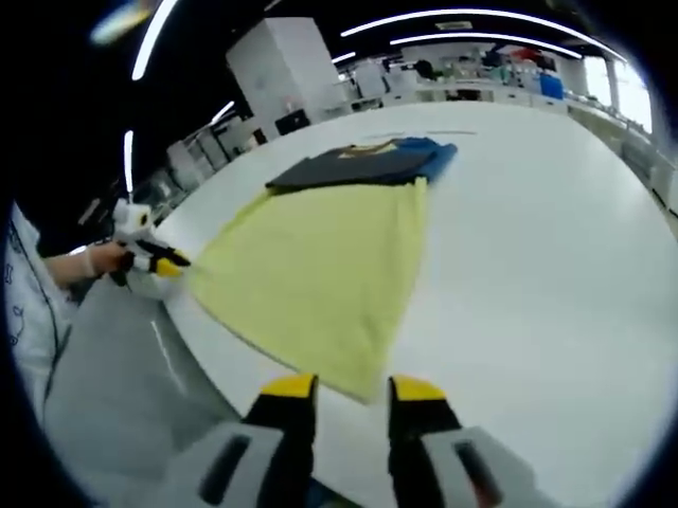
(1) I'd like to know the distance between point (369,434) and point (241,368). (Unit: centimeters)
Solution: Straight line: 12.3 centimeters.
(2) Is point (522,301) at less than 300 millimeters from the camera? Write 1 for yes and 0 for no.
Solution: 1
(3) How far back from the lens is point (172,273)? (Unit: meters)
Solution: Roughly 0.307 meters.
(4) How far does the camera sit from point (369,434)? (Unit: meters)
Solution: It's roughly 0.104 meters from the lens.
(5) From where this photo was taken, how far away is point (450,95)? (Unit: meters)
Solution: About 3.121 meters.
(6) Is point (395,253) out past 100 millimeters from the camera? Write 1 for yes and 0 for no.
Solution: 1
